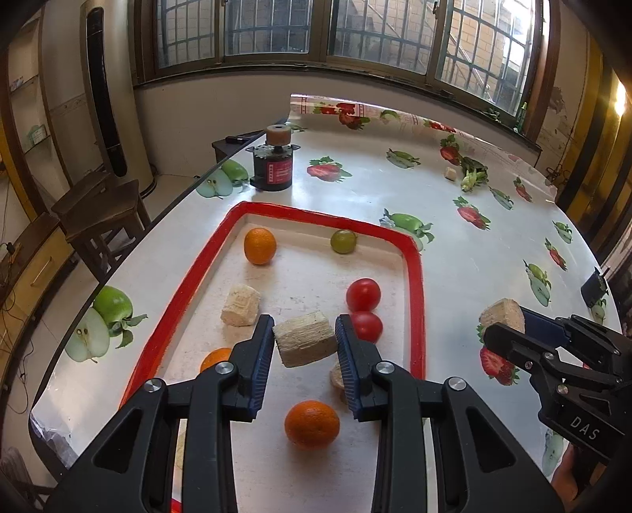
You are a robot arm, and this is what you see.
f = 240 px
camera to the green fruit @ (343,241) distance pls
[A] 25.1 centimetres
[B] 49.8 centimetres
A

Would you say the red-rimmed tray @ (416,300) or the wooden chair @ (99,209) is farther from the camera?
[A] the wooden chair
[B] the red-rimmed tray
A

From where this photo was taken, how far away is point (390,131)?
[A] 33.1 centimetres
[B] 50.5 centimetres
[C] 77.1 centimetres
B

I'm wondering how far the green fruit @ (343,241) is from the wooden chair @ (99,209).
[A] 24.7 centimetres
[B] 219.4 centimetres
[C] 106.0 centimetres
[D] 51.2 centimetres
C

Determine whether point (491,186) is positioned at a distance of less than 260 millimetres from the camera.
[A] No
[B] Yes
A

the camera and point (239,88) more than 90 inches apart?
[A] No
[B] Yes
A

